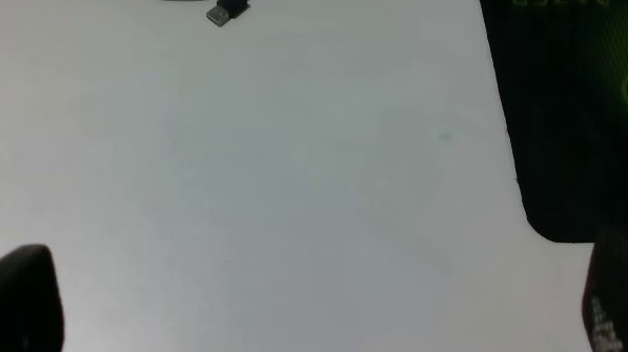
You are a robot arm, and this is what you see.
- I'm aiming for the USB plug at 226,11: left or right from here? Answer in a sentence.
- That's left.
- Distance from the jaw tips to the USB plug at 226,11 along the approach axis? Use cm. Roughly is fine. Tell me briefly.
- Approx. 35 cm.
